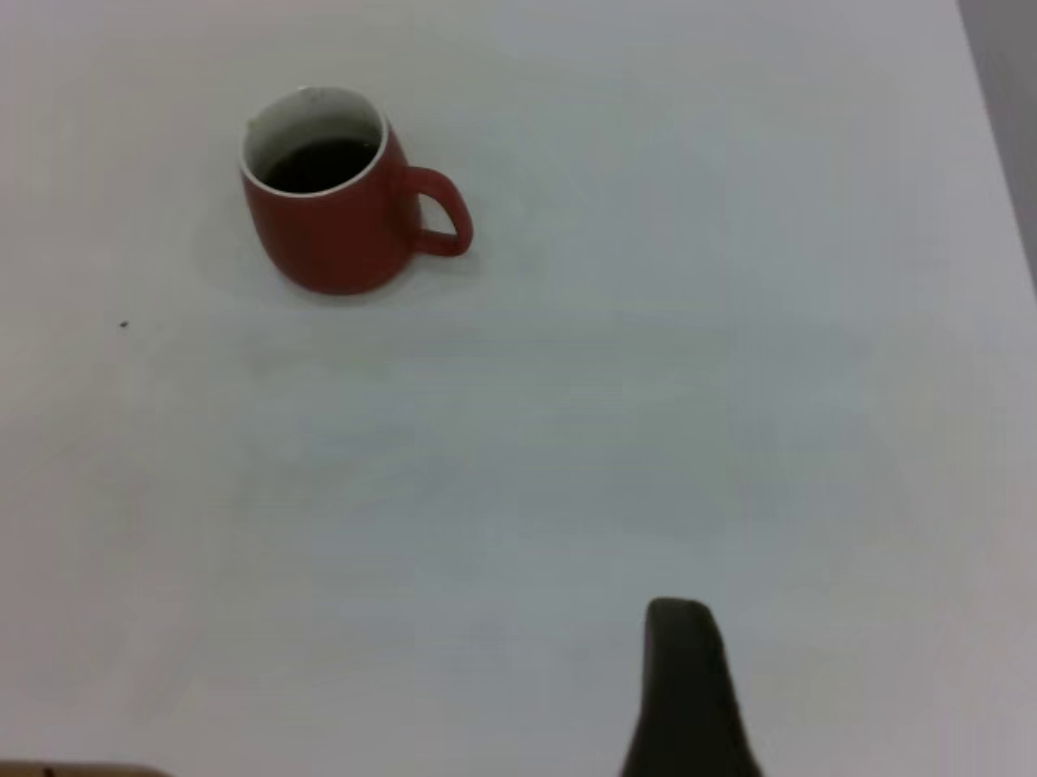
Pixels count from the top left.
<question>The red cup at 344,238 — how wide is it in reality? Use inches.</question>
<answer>approx. 3.5 in</answer>
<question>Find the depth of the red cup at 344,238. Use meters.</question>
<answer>approx. 0.534 m</answer>
